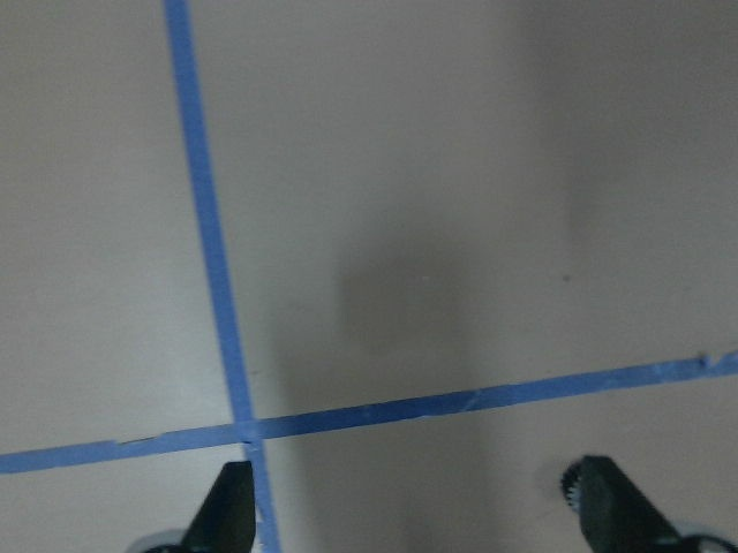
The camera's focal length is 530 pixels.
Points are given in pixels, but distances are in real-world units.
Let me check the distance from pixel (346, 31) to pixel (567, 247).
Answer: That's roughly 5.1 inches.
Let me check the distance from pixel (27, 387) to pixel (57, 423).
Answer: That's roughly 0.9 inches.
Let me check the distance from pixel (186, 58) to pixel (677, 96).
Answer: That's roughly 8.1 inches.
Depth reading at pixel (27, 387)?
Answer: It's roughly 9.8 inches from the lens.
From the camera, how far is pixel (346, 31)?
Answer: Approximately 8.7 inches.
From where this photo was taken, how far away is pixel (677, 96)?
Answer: Somewhere near 8.7 inches.
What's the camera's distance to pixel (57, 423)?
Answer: 9.9 inches, roughly.
